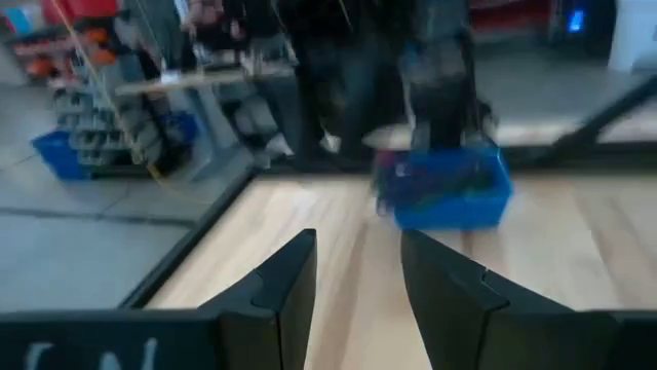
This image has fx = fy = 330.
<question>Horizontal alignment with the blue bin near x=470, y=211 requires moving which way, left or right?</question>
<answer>I'm going with right.</answer>
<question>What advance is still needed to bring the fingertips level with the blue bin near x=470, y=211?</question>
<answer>Something like 10.9 in.</answer>
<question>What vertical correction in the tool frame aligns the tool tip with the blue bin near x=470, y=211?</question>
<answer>Shift 4.3 in down.</answer>
